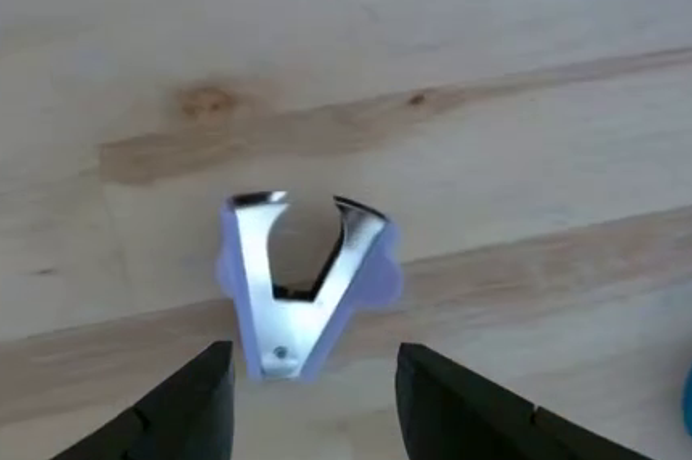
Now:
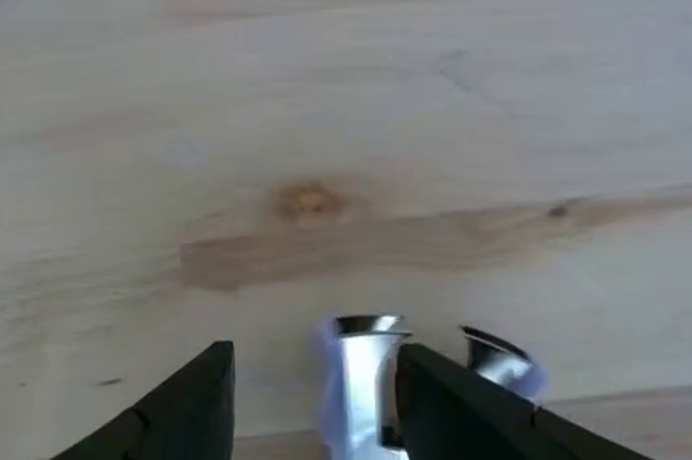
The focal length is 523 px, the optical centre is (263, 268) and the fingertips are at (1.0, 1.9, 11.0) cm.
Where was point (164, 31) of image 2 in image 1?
out of view
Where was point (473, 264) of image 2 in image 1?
[348, 148]
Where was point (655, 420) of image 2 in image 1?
[495, 268]
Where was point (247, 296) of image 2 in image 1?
[159, 188]
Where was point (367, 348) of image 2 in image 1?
[257, 217]
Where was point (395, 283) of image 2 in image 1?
[284, 168]
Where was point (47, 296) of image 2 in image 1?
out of view
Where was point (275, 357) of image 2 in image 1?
[185, 239]
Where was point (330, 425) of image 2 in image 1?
[232, 285]
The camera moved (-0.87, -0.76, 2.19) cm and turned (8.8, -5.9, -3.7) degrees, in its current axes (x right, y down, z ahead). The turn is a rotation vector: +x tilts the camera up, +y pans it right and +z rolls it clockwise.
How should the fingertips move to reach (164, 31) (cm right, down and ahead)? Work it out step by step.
Same point in image 1: out of view, so can't triangulate
Depth by eye ≈ 11.4 cm
Right of the camera = (x - centre x) · depth / focal length = (164 - 263) · 11.4 / 523 = -2.2 cm
Down from the camera = (y - centre y) · depth / focal length = (31 - 268) · 11.4 / 523 = -5.2 cm
From the fingertips = (right, down, depth) - fingertips = (-2.2, -5.2, 11.4) - (1.0, 1.9, 11.0) = (-3.2, -7.1, 0.4) cm
Would the fingertips close on that exact spot? no
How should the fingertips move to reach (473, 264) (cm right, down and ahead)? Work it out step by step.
Same point in image 1: (348, 148)
Lens distortion: small
Corrected for the turn = (348, 148) rotated by (-8.8, 5.9, 3.7) degrees = (407, 236)
Parallax in x = 407 - 473 = -66 px
Pixels from centre = 407 - 263 = 144 px
Depth = (focal length · move right - pixels from centre · move ahead) / parallax = (523 · (-0.87) - 144 · 2.19) / (-66) = (-455.01 - 315.36) / (-66) = -770.37 / (-66) = 11.7 cm
Right of the camera = (x - centre x) · depth / focal length = (473 - 263) · 11.7 / 523 = 4.7 cm
Down from the camera = (y - centre y) · depth / focal length = (264 - 268) · 11.7 / 523 = -0.1 cm
From the fingertips = (right, down, depth) - fingertips = (4.7, -0.1, 11.7) - (1.0, 1.9, 11.0) = (3.7, -2.0, 0.7) cm
Would the fingertips close on that exact spot? maybe
